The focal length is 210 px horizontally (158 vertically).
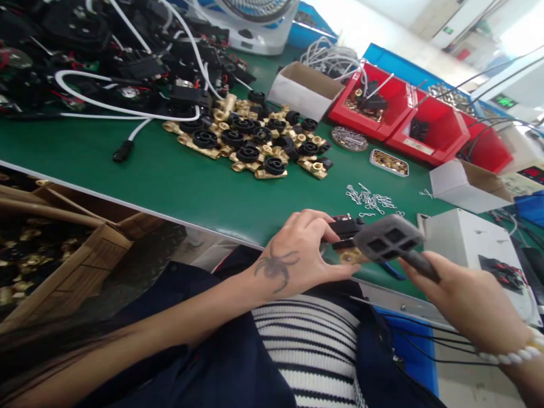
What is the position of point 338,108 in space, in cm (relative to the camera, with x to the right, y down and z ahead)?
(15.1, -28.3, 45.7)

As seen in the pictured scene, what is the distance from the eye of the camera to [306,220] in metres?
0.235

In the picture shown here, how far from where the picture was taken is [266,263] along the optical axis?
212 millimetres

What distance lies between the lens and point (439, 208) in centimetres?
43.5

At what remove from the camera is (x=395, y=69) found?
0.818 metres

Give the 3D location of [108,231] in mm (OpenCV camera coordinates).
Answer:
(-342, 79, 506)

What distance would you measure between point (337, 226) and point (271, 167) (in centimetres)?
15.1

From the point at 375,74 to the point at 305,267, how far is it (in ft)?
2.184

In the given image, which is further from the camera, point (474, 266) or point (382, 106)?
point (382, 106)

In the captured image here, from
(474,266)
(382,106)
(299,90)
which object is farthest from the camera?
(382,106)

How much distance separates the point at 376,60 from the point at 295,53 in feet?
1.397

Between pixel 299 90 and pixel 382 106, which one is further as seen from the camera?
pixel 382 106

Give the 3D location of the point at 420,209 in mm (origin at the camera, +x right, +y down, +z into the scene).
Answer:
(313, 15, 416)

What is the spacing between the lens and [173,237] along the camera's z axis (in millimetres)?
785

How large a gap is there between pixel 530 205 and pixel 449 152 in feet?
1.048

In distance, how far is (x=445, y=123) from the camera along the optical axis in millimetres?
537

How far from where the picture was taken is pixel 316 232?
0.719 ft

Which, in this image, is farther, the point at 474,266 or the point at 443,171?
the point at 443,171

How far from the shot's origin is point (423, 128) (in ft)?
1.935

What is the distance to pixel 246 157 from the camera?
321mm

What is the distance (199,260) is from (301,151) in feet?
1.309

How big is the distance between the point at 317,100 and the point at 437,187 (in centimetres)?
38.2

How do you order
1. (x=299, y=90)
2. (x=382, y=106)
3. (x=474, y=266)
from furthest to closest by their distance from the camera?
(x=382, y=106)
(x=299, y=90)
(x=474, y=266)
